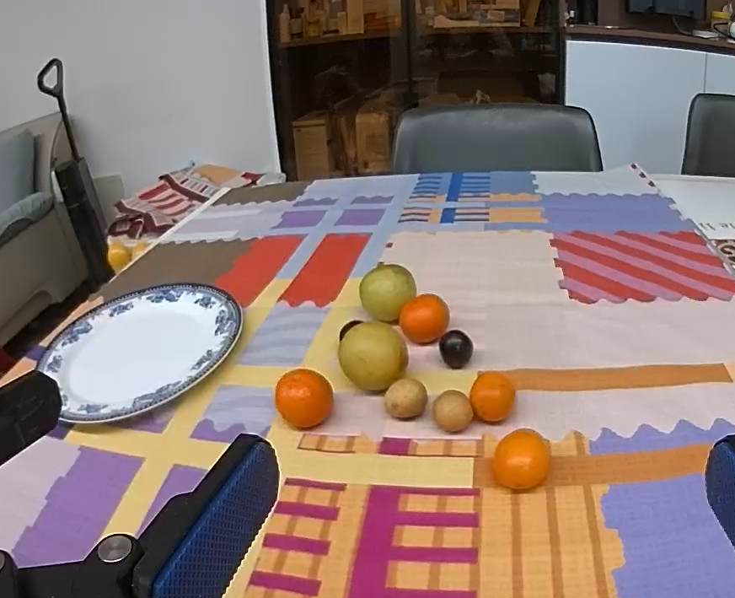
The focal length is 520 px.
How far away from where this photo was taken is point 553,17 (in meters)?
1.212

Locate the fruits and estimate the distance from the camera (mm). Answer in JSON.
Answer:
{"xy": [394, 366], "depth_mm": 359}

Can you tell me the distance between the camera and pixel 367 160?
1.620 m

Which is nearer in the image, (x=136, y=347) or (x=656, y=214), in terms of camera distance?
(x=136, y=347)

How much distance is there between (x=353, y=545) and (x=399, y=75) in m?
1.355

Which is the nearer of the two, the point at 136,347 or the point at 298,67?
the point at 136,347

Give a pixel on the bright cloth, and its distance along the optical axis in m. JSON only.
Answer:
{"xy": [570, 589], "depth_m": 0.215}

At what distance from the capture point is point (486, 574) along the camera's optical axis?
233 mm

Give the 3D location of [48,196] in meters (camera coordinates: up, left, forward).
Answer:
(0.416, 1.425, 1.934)

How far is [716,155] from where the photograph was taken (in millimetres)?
857

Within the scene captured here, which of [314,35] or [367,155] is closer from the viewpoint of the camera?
[314,35]

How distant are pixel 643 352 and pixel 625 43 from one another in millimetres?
1096

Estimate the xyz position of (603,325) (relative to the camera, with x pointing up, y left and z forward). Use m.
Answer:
(-0.023, -0.199, 0.410)

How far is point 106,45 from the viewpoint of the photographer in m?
1.794

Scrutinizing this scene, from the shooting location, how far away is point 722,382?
12.45 inches

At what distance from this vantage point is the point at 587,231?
0.590 m

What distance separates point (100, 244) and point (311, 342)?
6.419 feet

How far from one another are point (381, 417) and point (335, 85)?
1399 millimetres

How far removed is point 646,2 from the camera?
1.290 m
